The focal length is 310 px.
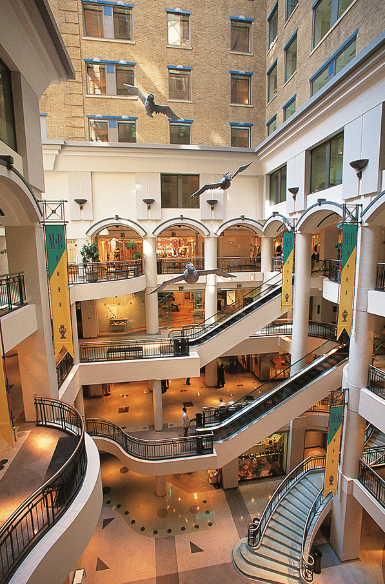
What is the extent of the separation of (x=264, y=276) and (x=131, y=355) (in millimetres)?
9018

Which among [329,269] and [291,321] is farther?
[291,321]

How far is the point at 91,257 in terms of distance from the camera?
13562 mm

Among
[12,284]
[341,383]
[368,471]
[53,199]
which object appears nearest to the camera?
[12,284]

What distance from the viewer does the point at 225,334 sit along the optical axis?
14.3 meters

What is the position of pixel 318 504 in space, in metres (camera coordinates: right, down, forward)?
(4.34, 7.35, 10.78)

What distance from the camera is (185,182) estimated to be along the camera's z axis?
54.3 ft

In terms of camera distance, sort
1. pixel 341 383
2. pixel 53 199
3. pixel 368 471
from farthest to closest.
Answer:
pixel 53 199 → pixel 341 383 → pixel 368 471

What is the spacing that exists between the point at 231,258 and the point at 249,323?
18.8 ft

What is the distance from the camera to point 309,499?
37.0 ft

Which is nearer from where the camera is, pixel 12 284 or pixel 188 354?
pixel 12 284

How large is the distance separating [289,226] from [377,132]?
17.4 feet

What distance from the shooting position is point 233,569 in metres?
9.58

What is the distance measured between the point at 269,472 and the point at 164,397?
6202mm

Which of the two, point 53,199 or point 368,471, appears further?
point 53,199

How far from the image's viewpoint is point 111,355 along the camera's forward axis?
42.7 ft

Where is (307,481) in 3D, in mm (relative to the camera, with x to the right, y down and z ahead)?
(4429, 7276, 11987)

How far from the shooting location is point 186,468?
10.8 metres

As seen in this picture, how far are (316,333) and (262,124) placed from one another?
11.9 metres

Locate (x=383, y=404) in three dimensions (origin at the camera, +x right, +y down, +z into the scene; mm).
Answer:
(4990, 2934, 8172)

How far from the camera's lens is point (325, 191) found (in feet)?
36.0

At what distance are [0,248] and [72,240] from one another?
10.5ft

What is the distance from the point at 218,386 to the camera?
59.8 ft
